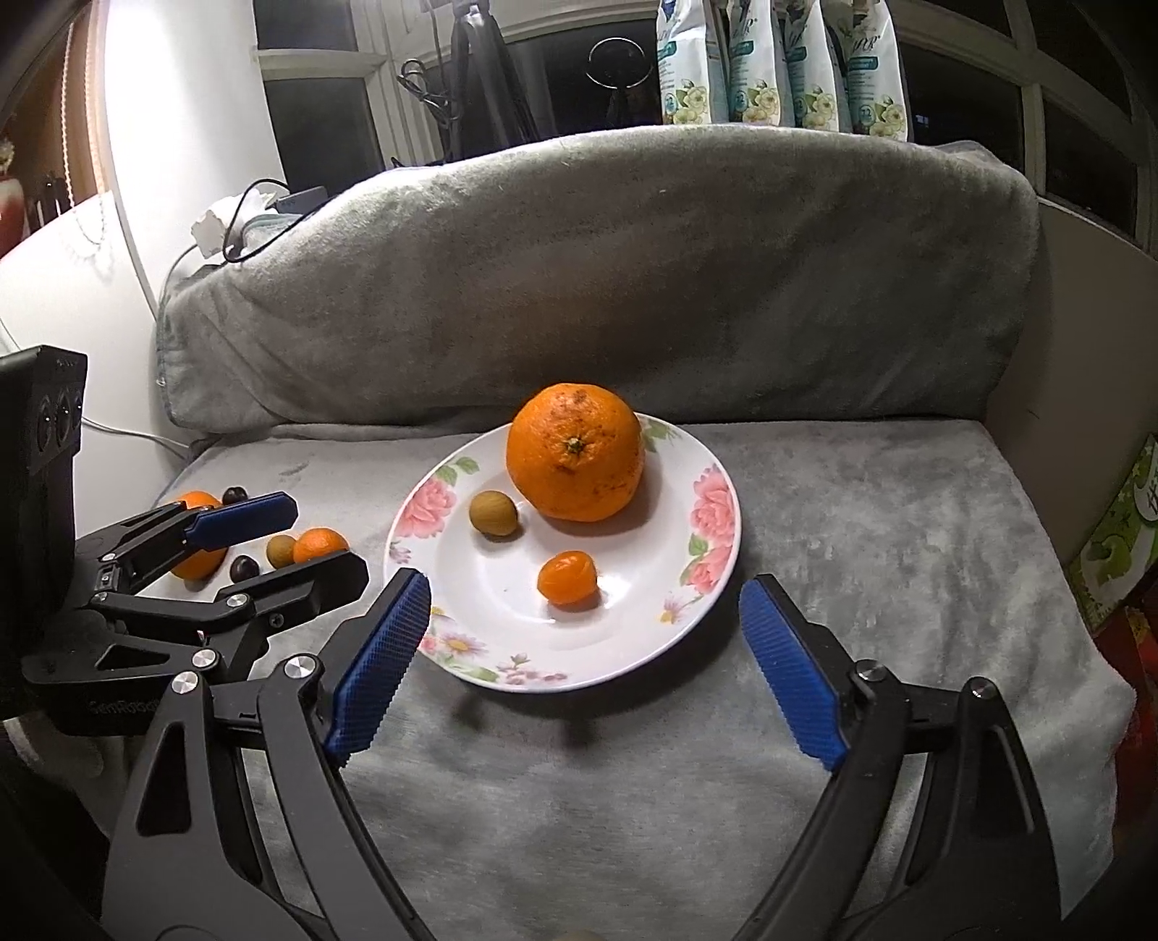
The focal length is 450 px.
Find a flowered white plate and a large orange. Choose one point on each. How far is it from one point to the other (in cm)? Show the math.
Flowered white plate: pixel (665, 556), depth ≈ 21.0 cm
Large orange: pixel (572, 442), depth ≈ 21.0 cm
Offset in the image plane ≈ 7.1 cm
Depth offset = 21.0 - 21.0 = 0.0 cm
Straight-line distance = √(offset in the image plane² + depth offset²) = √(7.1² + 0.0²) = 7.1 cm
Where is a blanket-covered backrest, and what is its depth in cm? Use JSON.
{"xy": [737, 272], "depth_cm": 23.1}
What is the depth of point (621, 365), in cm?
28.3
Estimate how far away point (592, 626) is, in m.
0.19
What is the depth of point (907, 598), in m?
0.17
